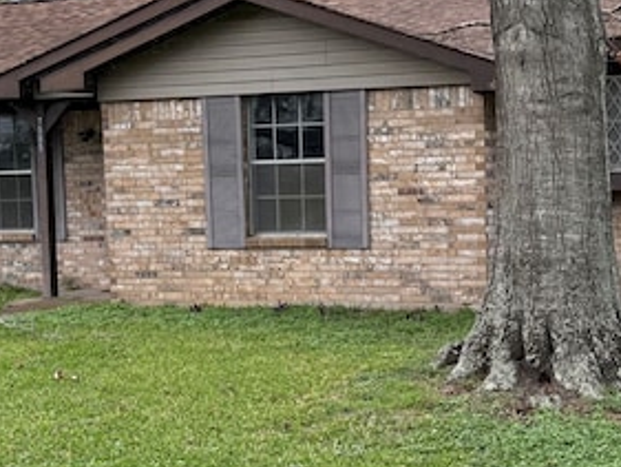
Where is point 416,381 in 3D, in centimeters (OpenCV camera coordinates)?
(69, 97, 755)

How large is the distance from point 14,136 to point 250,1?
14.4 ft

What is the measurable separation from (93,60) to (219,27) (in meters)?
1.33

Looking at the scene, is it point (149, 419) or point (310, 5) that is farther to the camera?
point (310, 5)

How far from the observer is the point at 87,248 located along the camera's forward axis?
13.8m

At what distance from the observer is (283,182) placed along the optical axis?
11.9 metres

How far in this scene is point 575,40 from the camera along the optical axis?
23.8ft

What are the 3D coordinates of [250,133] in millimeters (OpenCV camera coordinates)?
(-611, -1018, 11879)

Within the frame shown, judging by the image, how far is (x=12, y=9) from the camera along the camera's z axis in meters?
17.1

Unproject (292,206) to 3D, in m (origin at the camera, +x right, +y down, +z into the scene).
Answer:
(-0.18, -0.27, 11.84)

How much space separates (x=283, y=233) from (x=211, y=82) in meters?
1.70

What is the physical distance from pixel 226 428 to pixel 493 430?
1482mm

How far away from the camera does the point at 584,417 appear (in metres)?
6.41

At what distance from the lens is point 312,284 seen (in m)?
11.6

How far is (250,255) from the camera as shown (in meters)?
11.9

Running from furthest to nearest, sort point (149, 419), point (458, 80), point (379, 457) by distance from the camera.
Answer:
1. point (458, 80)
2. point (149, 419)
3. point (379, 457)

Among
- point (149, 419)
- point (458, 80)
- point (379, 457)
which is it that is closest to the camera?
point (379, 457)

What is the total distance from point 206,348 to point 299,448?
3502mm

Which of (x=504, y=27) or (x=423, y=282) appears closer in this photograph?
(x=504, y=27)

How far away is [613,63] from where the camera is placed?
10495 mm

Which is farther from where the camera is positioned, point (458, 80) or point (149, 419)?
point (458, 80)

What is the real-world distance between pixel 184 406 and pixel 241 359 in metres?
1.69

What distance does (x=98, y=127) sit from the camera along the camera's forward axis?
44.7ft
